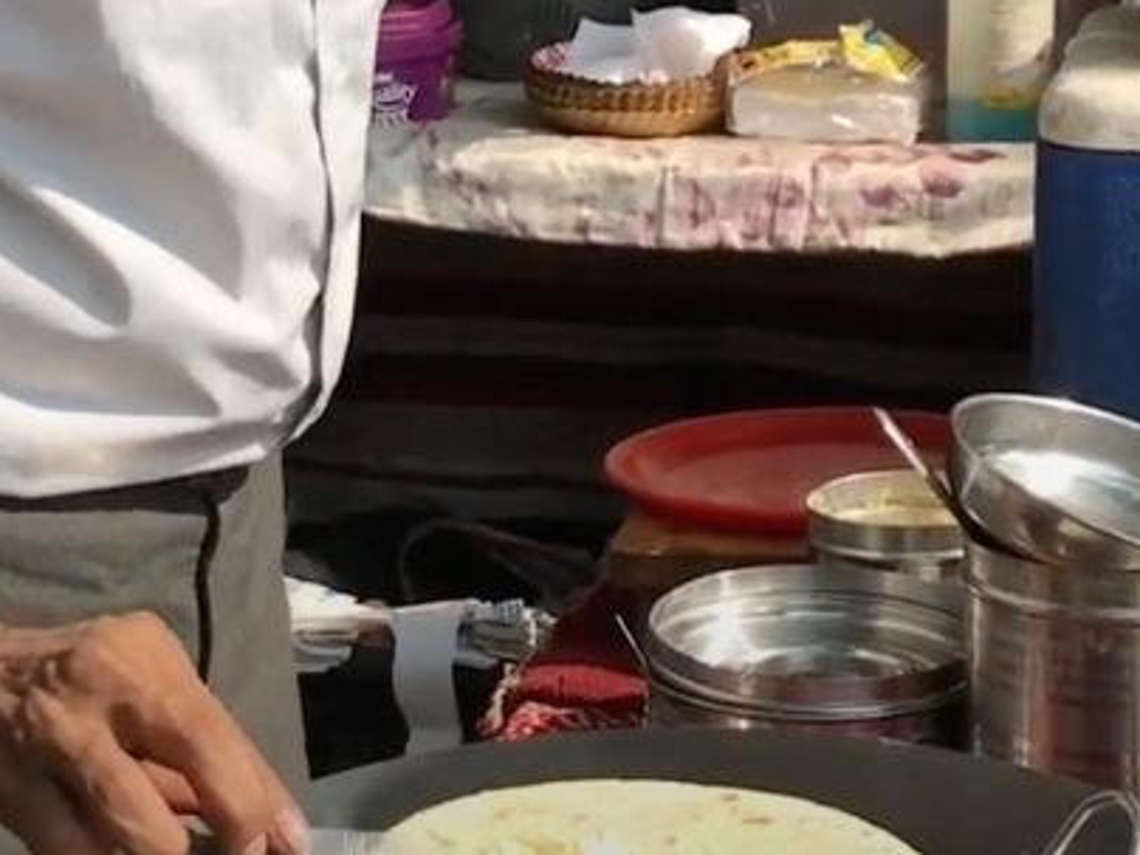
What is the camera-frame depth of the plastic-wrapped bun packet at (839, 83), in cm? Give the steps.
Edges: (727, 83), (926, 87)
Physical size across the view ≈ 23.1 cm
Size in pixels = sqrt((926 - 727)^2 + (87 - 83)^2) = 199 px
Focal length ≈ 3100 px
Depth = focal length * physical size / size in pixels = 3100 * 23.1 / 199 = 359.8 cm
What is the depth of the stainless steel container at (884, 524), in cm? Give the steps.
Edges: (803, 509), (963, 537)
Physical size across the view ≈ 14.5 cm
Size in pixels = sqrt((963 - 803)^2 + (537 - 509)^2) = 162 px
Depth = focal length * physical size / size in pixels = 3100 * 14.5 / 162 = 277.5 cm
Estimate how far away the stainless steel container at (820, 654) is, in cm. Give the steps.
Edges: (634, 635), (969, 662)
Physical size across the view ≈ 27.8 cm
Size in pixels = sqrt((969 - 634)^2 + (662 - 635)^2) = 336 px
Depth = focal length * physical size / size in pixels = 3100 * 27.8 / 336 = 256.5 cm
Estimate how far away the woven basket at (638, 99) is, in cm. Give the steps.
Edges: (523, 89), (726, 103)
Physical size across the view ≈ 23.8 cm
Size in pixels = sqrt((726 - 523)^2 + (103 - 89)^2) = 203 px
Depth = focal length * physical size / size in pixels = 3100 * 23.8 / 203 = 363.4 cm
